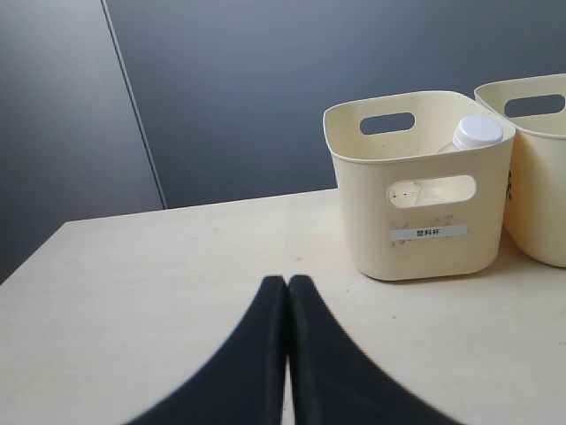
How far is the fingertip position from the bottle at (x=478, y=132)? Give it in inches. About 15.4 in from the bottle at (x=478, y=132).
